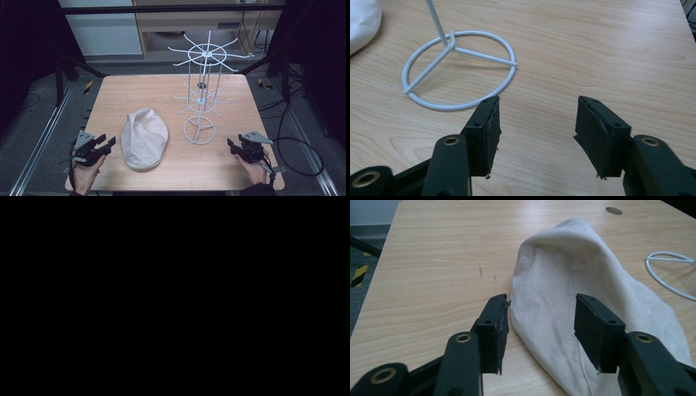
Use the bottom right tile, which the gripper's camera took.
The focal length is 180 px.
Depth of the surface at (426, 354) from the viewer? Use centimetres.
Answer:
18.8 centimeters
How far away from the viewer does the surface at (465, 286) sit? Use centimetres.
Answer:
25.8 centimeters
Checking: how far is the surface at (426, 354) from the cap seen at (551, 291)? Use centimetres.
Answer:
15.4 centimeters
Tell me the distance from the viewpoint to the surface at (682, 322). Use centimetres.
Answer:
25.6 centimeters
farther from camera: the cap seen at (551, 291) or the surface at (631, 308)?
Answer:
the cap seen at (551, 291)
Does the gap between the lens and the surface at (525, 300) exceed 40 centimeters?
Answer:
no
